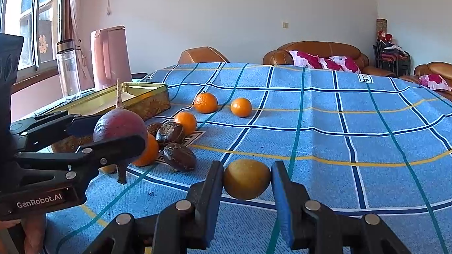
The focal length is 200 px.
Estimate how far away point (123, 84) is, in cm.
48.2
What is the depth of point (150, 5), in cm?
210.7
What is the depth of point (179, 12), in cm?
228.5
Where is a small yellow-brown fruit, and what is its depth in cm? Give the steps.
Location: (247, 179)
Endpoints: (247, 158), (247, 200)
Size in the image = 200 - 158 = 42 px
True size ≈ 2.4 cm
Distance from the camera = focal length · true size / size in the image = 200 · 2.4 / 42 = 11.4 cm
